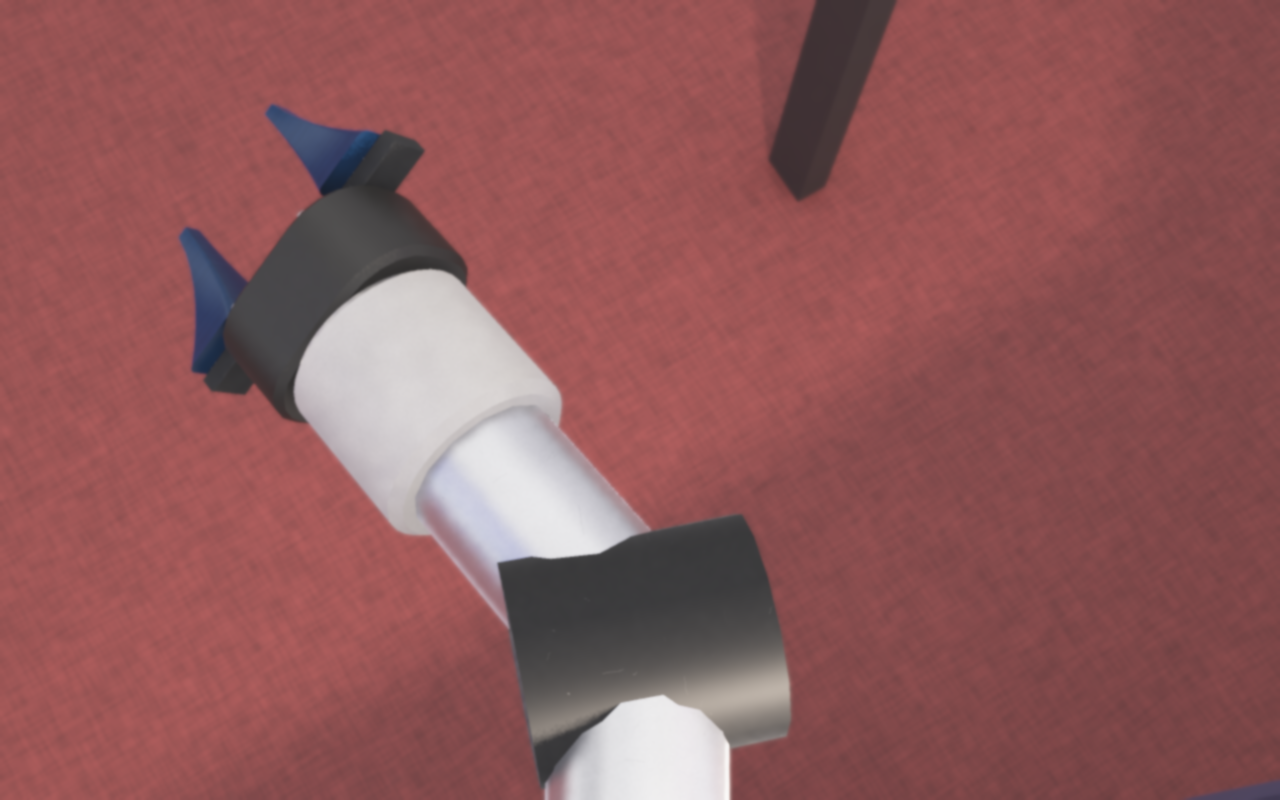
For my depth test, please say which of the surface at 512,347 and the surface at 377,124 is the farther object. surface at 377,124
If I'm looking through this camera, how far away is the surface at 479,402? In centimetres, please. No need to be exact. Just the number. 45
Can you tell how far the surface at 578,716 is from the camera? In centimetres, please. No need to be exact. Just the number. 42
